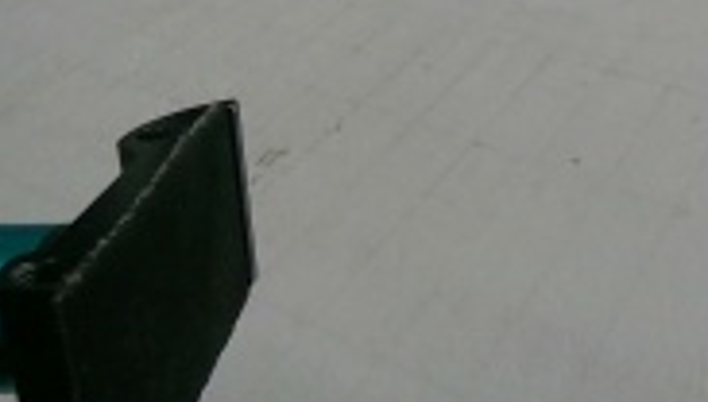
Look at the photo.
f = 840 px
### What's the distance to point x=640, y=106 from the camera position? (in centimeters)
Point x=640, y=106 sits about 23.1 cm away.

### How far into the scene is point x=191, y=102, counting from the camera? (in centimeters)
26.2 cm, roughly.

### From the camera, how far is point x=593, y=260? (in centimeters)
It's 19.2 cm away.

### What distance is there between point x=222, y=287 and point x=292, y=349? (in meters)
~0.097 m

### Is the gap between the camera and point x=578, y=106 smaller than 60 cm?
Yep

